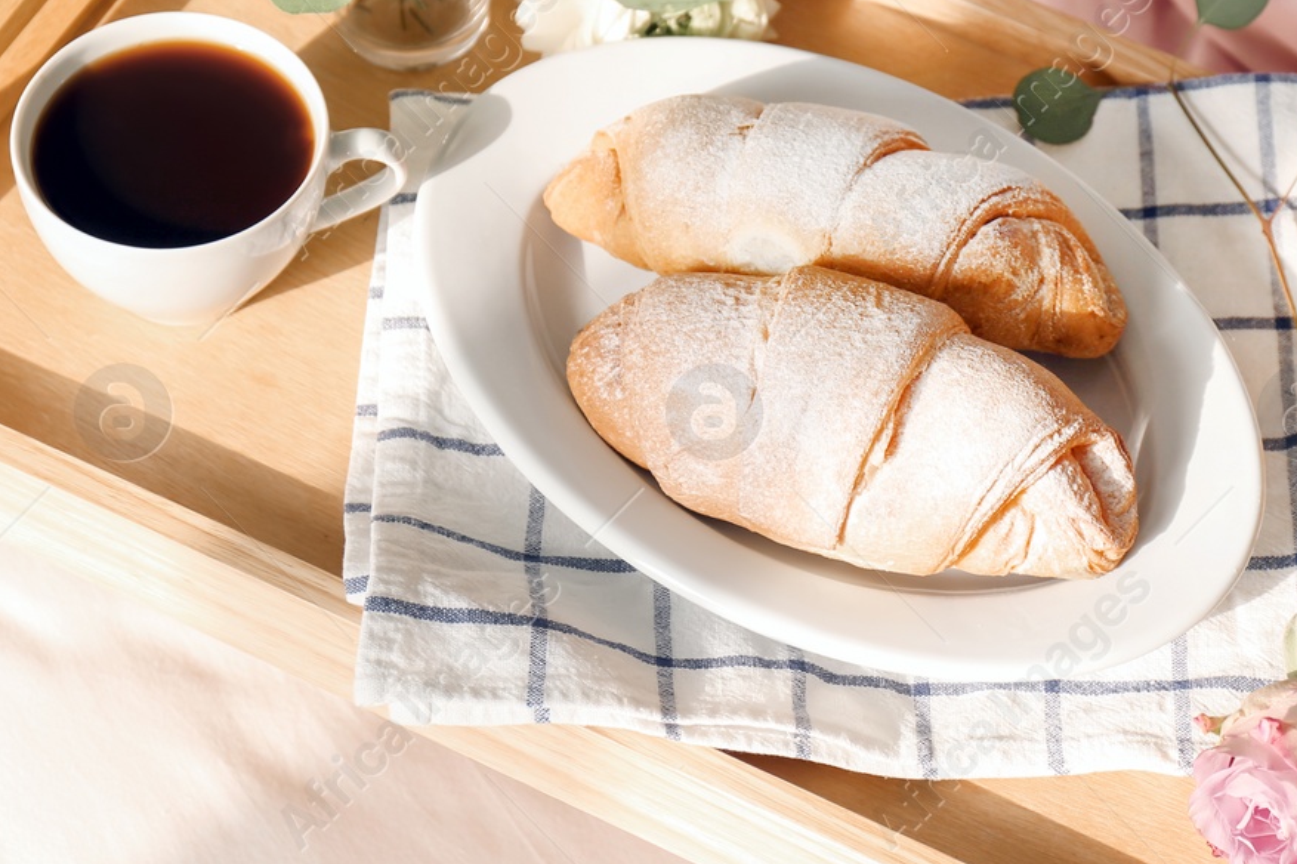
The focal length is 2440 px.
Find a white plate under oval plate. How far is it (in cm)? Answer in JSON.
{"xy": [763, 579], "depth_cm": 67.8}
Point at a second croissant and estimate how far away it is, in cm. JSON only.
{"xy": [842, 215], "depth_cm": 70.6}
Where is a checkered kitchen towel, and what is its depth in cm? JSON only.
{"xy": [746, 690], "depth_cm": 68.6}
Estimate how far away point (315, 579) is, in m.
0.693
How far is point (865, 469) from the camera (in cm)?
66.2
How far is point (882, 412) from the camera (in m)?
0.659
